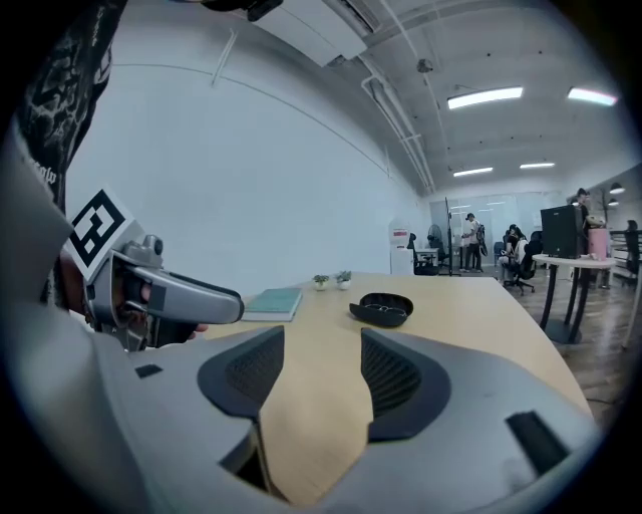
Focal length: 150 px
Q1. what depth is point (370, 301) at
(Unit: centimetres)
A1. 48.1 cm

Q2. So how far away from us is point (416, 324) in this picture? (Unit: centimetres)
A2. 33.4 cm

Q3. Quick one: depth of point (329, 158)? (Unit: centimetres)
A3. 127.5 cm

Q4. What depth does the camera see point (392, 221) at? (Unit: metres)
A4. 2.192 m

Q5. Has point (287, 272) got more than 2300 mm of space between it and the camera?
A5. No

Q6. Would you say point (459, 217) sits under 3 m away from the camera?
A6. No

